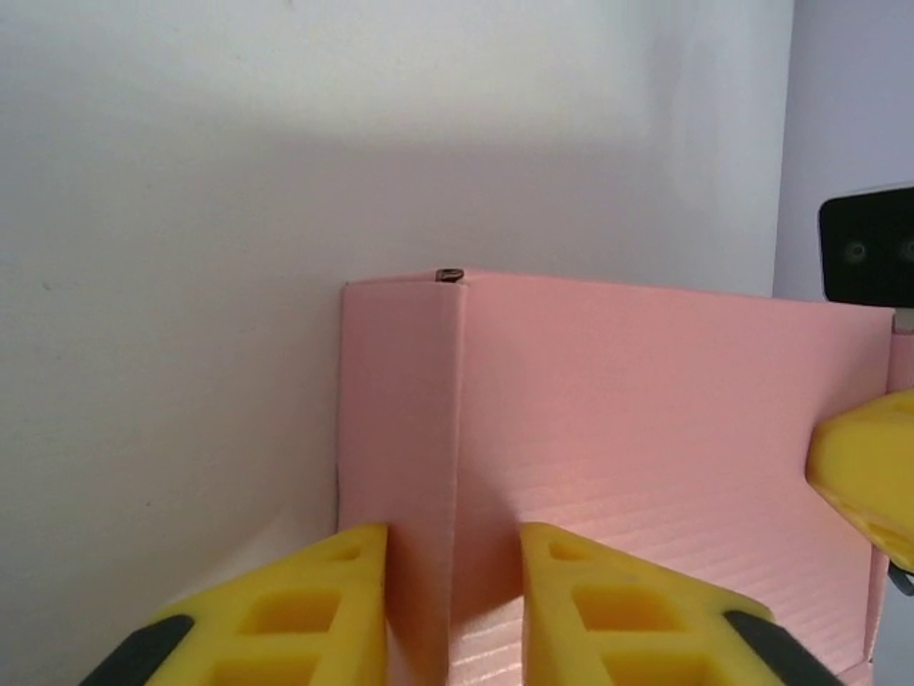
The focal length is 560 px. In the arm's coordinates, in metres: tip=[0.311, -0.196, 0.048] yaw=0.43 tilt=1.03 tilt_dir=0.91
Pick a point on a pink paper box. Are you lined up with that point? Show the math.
Pink paper box: at (636, 418)
Where the gripper would land if lowered vertically: (349, 517)
Error right in the picture ≈ 0.026 m
Error up in the picture ≈ 0.020 m
Picture right, in the arm's axes = (cos(yaw), sin(yaw)) = (cos(0.43), sin(0.43)) = (0.909, 0.417)
Picture up, in the arm's axes = (-sin(yaw), cos(yaw)) = (-0.417, 0.909)
Move = error right * picture right + error up * picture up = 0.026 * (0.909, 0.417) + 0.020 * (-0.417, 0.909) = (0.015, 0.029) m
Target = tip + move = (0.311, -0.196) + (0.015, 0.029) = (0.326, -0.167) m
Distance to move = sqrt(0.015^2 + 0.029^2) = 0.033 m
Lined up (within 0.02 m)? 0.033 >= 0.02, so no
